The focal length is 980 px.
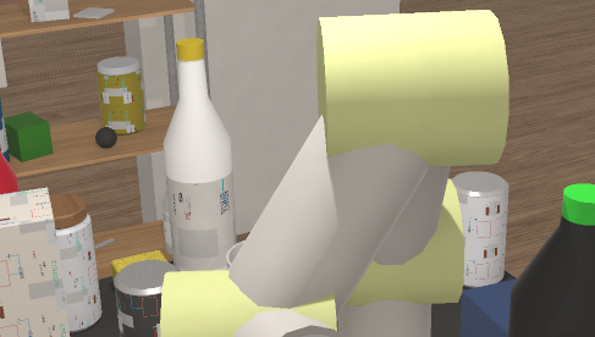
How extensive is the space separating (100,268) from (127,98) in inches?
13.88

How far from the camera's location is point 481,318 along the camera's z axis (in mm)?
975

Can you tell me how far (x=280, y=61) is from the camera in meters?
2.53

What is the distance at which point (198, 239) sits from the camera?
110.1 centimetres

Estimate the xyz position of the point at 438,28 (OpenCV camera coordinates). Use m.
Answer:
(0.090, -0.090, 0.633)

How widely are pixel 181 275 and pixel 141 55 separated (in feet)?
5.74

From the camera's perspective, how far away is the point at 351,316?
832 millimetres

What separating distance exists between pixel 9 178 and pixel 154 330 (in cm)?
22.5

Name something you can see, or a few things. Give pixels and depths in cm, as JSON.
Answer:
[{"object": "bottle", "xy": [576, 333], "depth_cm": 64.0}, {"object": "can", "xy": [483, 226], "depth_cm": 111.2}, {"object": "box", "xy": [26, 304], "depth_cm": 88.4}]

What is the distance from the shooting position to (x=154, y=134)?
1.91m

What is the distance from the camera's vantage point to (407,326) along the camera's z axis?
82.6 cm

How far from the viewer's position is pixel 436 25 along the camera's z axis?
63.6cm

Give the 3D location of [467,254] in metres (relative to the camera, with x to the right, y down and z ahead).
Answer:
(0.193, 0.098, 1.130)

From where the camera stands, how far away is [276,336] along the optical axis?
0.60 metres

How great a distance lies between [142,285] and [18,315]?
0.387 feet
